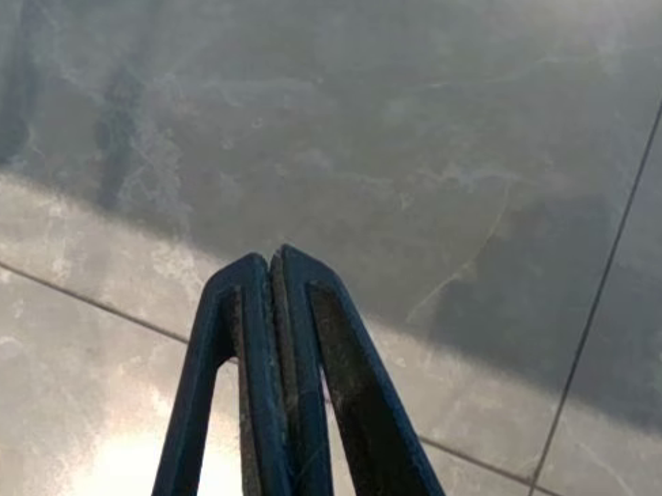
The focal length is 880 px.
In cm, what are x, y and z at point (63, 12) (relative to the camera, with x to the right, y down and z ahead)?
(-24.0, -20.9, 76.8)

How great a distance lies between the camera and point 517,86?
77.4cm

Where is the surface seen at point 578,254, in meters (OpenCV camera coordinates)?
(0.191, 0.008, 0.725)

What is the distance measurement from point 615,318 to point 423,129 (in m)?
0.21

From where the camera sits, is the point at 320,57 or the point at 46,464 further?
the point at 320,57

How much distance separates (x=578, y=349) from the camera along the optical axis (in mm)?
697

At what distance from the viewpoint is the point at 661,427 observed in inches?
26.84

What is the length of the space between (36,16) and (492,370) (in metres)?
0.49

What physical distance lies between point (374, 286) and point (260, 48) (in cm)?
23.6

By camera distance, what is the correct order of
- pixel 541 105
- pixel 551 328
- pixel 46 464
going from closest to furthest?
pixel 46 464 → pixel 551 328 → pixel 541 105

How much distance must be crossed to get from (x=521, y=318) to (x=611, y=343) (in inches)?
2.72

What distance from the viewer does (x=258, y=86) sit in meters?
0.76

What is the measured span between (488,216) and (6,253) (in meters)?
0.40

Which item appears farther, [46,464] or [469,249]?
[469,249]

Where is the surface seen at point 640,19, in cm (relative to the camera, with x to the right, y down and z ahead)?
(25.9, -19.2, 80.3)

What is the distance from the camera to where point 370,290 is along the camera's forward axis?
26.87 inches

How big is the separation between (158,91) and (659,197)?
0.42 metres

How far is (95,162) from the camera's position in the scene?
0.72 m

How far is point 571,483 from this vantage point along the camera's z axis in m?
0.66

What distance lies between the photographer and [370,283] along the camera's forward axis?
69.8 cm

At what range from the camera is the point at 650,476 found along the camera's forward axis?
26.32 inches

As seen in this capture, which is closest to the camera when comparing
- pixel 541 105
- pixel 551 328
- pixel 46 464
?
pixel 46 464

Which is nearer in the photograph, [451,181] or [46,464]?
[46,464]
